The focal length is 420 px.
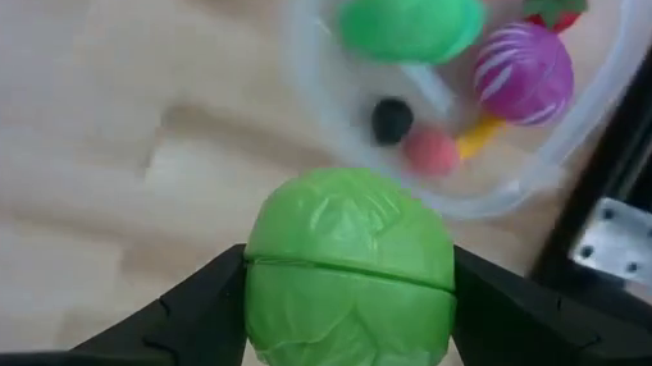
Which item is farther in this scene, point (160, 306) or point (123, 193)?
point (123, 193)

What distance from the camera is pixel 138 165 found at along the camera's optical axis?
8.47 inches

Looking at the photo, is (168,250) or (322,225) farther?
(168,250)

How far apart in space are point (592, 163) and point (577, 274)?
0.272 ft

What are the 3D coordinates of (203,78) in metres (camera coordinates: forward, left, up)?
(0.212, 0.063, 0.053)

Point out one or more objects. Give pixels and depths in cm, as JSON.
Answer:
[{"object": "tupperware", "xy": [492, 193], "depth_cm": 28.9}, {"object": "small dark ball", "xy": [392, 119], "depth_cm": 24.1}, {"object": "dark frame rail", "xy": [639, 129], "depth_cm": 28.7}, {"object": "green toy cabbage", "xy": [349, 282], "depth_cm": 8.2}]

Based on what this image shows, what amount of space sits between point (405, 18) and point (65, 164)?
0.179m

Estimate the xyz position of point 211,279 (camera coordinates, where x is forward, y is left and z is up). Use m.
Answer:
(0.081, 0.023, -0.019)

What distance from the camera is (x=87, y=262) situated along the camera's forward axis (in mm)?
222

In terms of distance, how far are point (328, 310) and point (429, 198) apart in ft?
0.676

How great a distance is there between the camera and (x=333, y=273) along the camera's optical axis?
82 millimetres

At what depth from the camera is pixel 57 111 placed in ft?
0.645

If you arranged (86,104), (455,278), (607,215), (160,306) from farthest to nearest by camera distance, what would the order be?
(607,215), (86,104), (455,278), (160,306)

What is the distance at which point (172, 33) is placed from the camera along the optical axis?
20.1cm

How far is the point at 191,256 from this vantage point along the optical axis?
23.9 centimetres

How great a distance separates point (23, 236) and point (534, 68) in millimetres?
273

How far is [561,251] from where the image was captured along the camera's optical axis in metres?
0.308

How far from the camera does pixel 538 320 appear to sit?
2.66 inches
